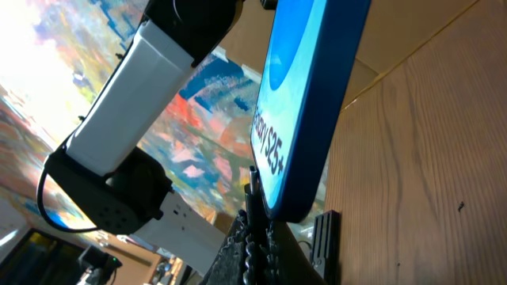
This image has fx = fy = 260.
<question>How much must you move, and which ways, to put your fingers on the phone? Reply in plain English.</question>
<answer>The move is 0.5 inches right, 2.8 inches up and 0.7 inches back.</answer>
